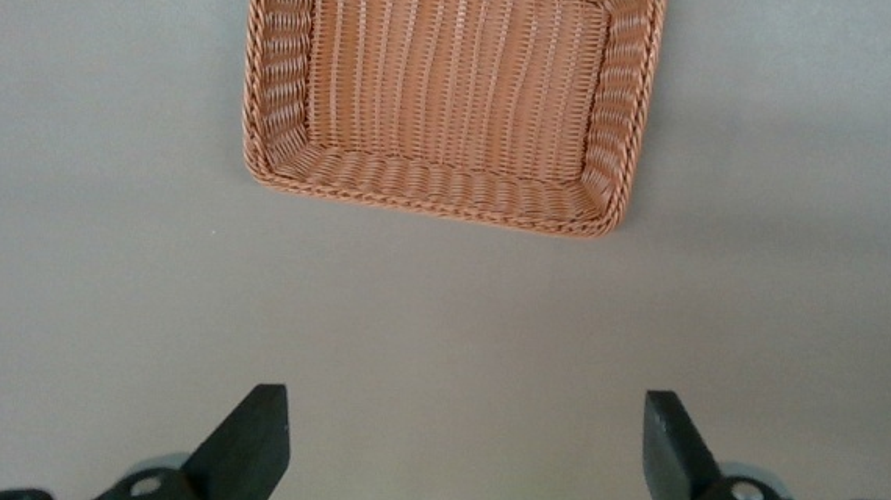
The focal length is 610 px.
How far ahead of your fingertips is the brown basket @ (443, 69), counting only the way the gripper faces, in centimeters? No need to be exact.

Roughly 42 centimeters.

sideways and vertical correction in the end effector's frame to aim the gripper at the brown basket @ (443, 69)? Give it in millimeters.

It's 49 millimeters to the left and 144 millimeters up.

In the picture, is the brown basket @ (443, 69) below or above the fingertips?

In the picture, the brown basket @ (443, 69) is above the fingertips.

